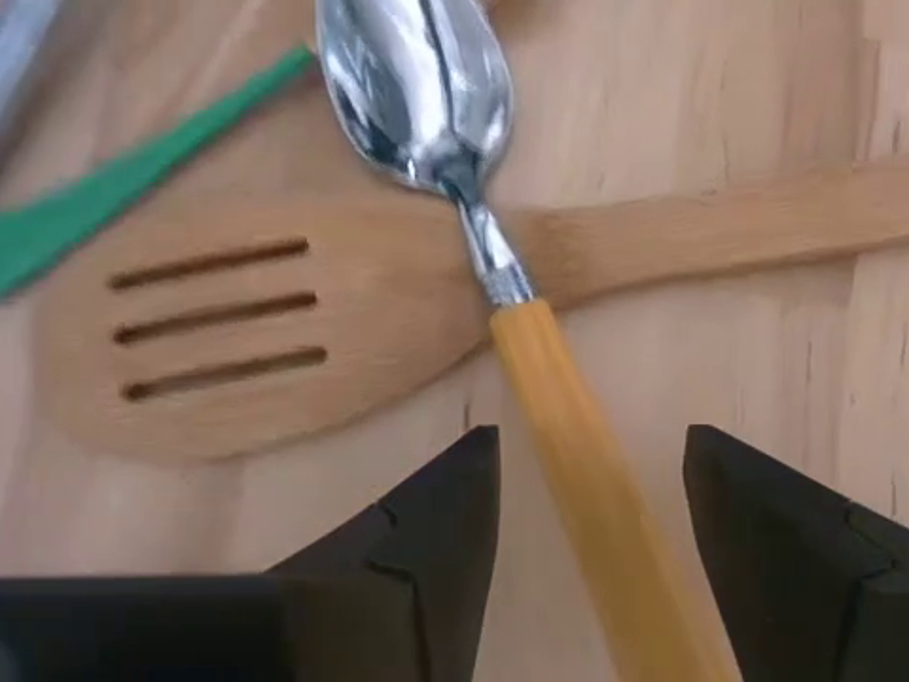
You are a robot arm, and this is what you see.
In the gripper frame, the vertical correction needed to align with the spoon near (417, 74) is 64mm up.
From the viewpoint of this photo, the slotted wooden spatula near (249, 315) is 138mm away.
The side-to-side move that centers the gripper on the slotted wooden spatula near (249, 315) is 77mm to the left.
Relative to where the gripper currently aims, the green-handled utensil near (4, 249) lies 134mm to the left and 27mm up.
